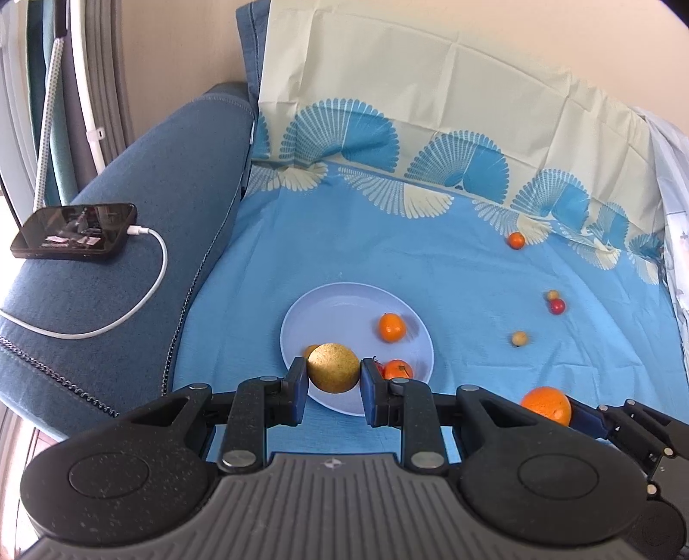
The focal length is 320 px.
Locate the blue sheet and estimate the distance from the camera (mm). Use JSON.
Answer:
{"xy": [431, 267], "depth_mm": 536}

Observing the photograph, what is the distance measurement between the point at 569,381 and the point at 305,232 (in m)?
0.516

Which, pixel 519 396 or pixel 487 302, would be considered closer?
pixel 519 396

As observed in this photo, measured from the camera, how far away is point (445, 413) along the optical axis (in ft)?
0.304

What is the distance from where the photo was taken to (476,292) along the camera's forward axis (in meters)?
0.517

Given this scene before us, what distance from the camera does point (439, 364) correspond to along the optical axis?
1.341 feet

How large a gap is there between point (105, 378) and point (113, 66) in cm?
89.8

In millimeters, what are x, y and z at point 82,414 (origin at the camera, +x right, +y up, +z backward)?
(-198, -98, -177)

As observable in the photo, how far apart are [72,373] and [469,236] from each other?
0.667 meters

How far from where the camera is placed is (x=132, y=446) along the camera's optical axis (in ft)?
0.183

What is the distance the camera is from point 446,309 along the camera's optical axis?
48.0 cm

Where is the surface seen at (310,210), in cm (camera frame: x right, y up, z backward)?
(-4.9, 14.4, -58.2)

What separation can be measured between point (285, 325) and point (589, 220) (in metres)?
0.872

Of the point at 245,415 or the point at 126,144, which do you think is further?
the point at 126,144

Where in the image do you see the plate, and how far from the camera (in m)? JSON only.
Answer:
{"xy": [310, 315], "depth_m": 0.420}

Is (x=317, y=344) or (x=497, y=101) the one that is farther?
(x=497, y=101)

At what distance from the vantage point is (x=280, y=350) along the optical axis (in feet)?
1.257

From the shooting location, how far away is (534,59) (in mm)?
485

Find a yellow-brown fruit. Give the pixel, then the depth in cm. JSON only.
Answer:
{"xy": [333, 366], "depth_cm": 13.4}

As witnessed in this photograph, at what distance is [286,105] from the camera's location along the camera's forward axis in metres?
0.565
